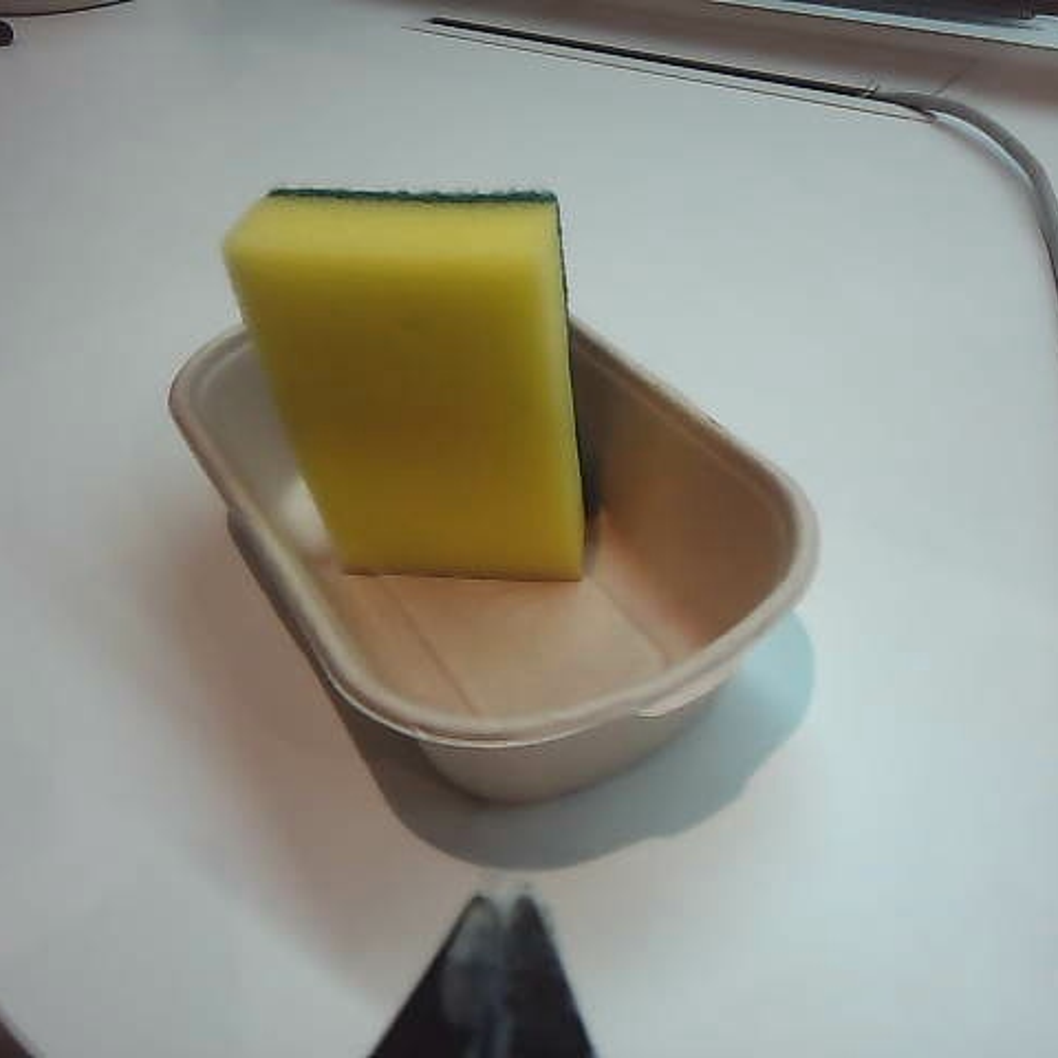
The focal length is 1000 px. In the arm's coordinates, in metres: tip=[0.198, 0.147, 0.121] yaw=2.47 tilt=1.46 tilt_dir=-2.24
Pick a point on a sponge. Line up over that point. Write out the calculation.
Sponge: at (404, 314)
Where the gripper would land: below the image
Gap right in the image ≈ -0.036 m
Gap up in the image ≈ 0.149 m
Image right, in the arm's axes = (cos(yaw), sin(yaw)) = (cos(2.47), sin(2.47)) = (-0.783, 0.622)
Image up, in the arm's axes = (-sin(yaw), cos(yaw)) = (-0.622, -0.783)
Move = gap right × image right + gap up × image up = -0.036 × (-0.783, 0.622) + 0.149 × (-0.622, -0.783) = (-0.064, -0.139) m
Goal = tip + move = (0.198, 0.147) + (-0.064, -0.139) = (0.134, 0.008) m
Distance to move = √((-0.064)² + (-0.139)²) = 0.153 m
Lined up to begin with (within 0.02 m)? 0.153 ≥ 0.02, so no
